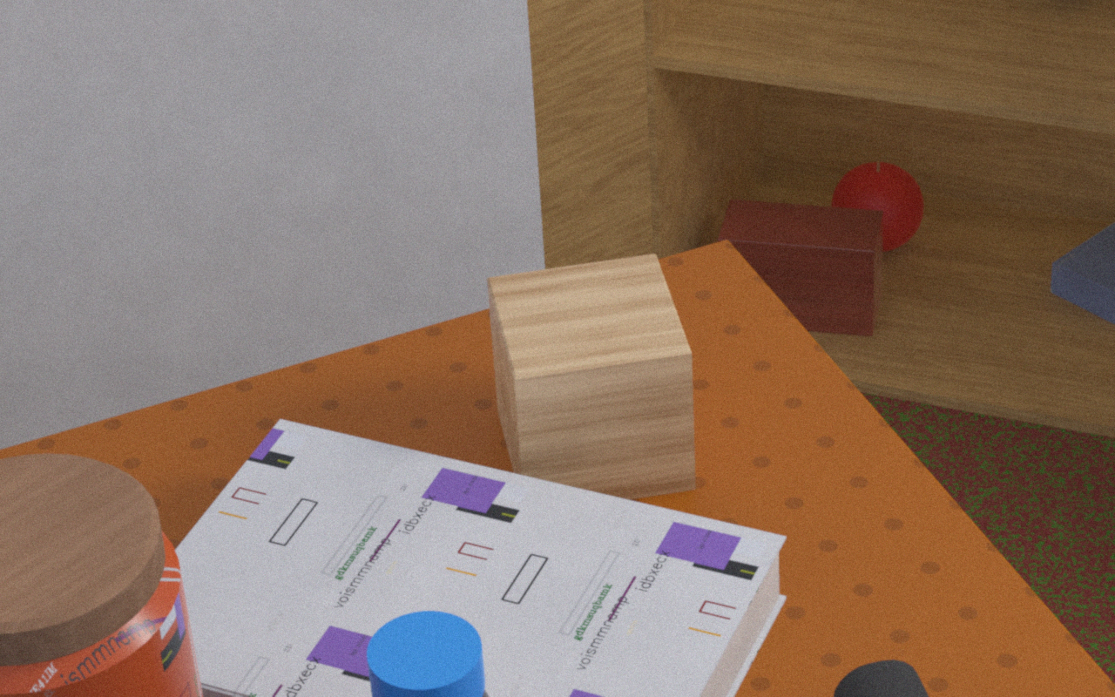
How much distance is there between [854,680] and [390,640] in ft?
0.607

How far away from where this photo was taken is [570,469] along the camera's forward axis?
957mm

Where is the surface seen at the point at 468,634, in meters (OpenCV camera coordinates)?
(-0.023, 0.075, 0.723)

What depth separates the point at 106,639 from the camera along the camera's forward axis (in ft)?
2.375

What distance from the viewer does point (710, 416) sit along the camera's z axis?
1.006 meters

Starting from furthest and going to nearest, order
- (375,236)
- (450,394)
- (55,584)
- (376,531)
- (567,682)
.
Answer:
(375,236) → (450,394) → (376,531) → (567,682) → (55,584)

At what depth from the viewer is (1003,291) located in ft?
7.559

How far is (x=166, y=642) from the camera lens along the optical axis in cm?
73.9

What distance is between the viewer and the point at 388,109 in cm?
128.7

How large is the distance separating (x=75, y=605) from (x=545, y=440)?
0.266 m

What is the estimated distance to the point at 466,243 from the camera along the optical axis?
1.347 m

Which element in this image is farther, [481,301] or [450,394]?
[481,301]

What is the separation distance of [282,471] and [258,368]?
0.393 meters

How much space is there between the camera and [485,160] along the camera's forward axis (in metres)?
1.325

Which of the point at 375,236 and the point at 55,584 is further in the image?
the point at 375,236

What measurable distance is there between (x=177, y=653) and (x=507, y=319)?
244 millimetres

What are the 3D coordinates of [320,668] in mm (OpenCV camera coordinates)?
(-74, 100, 870)

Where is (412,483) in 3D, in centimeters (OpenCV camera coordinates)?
(-4.9, 4.6, 94.1)

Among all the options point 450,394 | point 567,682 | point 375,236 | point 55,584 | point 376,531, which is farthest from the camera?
point 375,236

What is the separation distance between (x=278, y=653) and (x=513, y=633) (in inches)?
2.93

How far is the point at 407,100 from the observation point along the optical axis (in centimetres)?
128.9

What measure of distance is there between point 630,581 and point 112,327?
467mm
